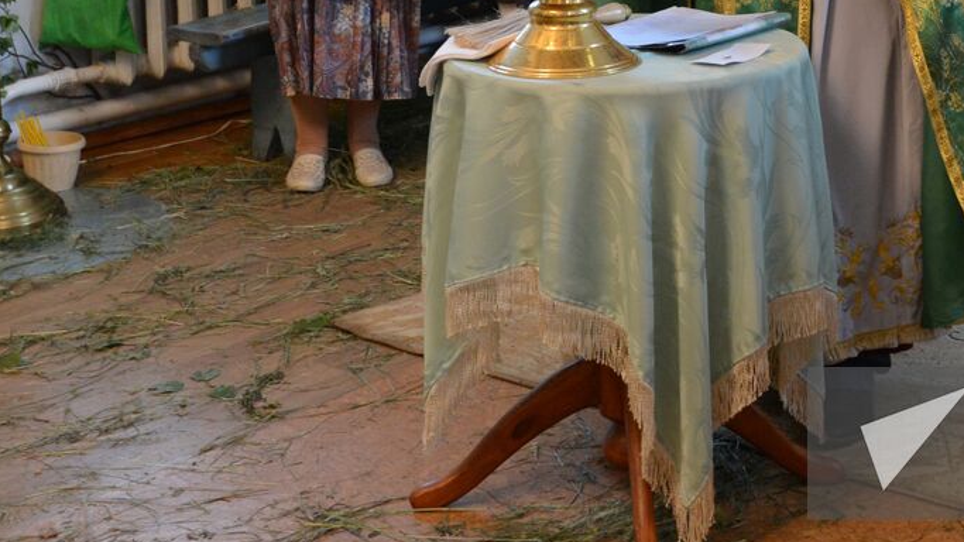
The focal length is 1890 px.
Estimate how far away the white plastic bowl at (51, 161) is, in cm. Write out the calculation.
Endpoints: (16, 156), (81, 156)
Actual span ≈ 20.1 cm
Span in pixels = 81 − 16 = 65 px
Distance = focal length × actual span / span in pixels = 1890 × 20.1 / 65 = 584.4 cm
